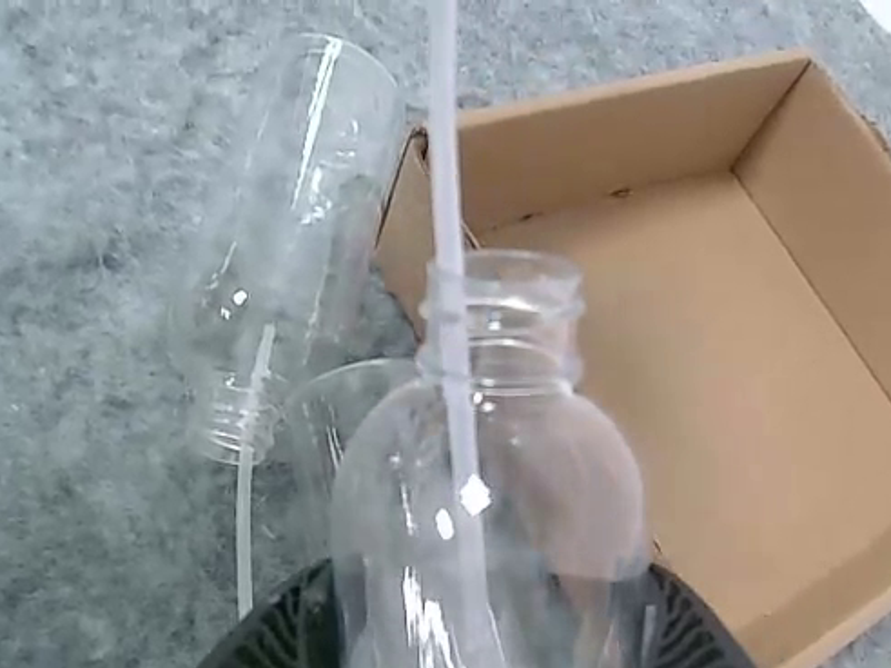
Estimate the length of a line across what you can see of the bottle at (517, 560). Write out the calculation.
Actual size ≈ 4.7 cm
Edges: (334, 560), (646, 560)
Size in pixels = 646 - 334 = 312 px
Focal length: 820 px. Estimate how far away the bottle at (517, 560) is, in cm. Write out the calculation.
Distance = focal length * actual size / size in pixels = 820 * 4.7 / 312 = 12.4 cm
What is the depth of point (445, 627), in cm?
11.8
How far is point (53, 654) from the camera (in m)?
0.18
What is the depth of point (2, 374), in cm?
20.5
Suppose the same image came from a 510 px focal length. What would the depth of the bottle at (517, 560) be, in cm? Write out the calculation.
Distance = focal length * actual size / size in pixels = 510 * 4.7 / 312 = 7.7 cm
